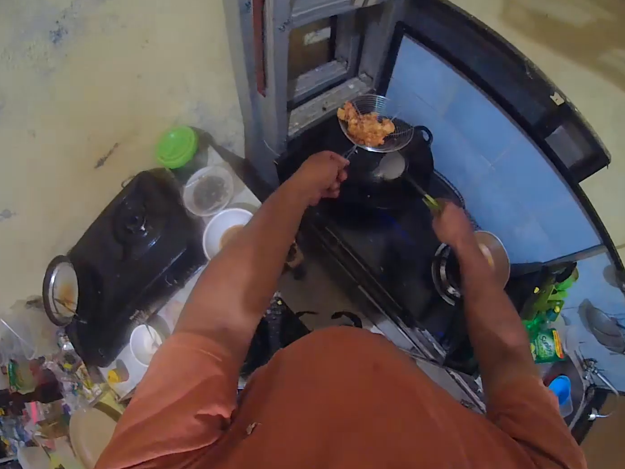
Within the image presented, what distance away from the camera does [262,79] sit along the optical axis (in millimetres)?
548

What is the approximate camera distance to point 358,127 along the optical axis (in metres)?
0.566

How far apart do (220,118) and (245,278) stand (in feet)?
2.503

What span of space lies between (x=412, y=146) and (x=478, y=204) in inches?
11.77

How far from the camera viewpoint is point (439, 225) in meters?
0.497

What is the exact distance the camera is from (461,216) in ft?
1.549

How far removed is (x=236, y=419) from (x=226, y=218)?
0.572 m

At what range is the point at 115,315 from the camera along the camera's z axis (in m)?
0.630

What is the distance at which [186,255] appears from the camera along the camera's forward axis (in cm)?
69.2

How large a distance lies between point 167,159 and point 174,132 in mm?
84

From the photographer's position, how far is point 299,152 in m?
0.775

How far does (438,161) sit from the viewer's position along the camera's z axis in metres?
0.818

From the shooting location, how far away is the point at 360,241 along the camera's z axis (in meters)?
0.829

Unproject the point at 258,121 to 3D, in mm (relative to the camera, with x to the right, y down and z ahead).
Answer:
(-155, -323, 742)

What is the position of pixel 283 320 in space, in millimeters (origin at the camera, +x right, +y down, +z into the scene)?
(-149, 439, 1385)

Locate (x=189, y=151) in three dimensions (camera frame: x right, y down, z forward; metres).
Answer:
(-0.359, -0.243, 0.734)
